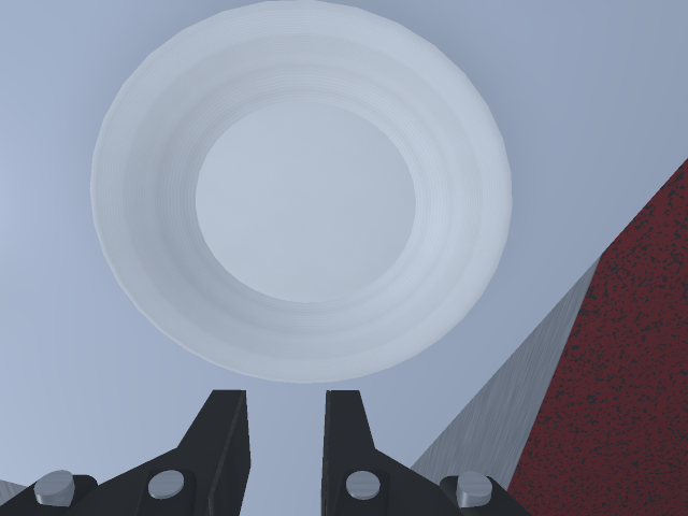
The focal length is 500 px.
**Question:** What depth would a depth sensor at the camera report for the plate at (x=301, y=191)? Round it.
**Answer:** ~25 cm

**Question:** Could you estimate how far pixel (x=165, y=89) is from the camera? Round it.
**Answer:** ~21 cm

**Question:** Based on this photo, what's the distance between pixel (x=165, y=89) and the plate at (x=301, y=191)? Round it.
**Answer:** ~8 cm

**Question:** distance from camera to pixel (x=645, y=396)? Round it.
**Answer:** ~153 cm

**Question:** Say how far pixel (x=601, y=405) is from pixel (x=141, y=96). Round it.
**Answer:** ~168 cm

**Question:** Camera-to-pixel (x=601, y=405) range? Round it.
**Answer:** ~154 cm

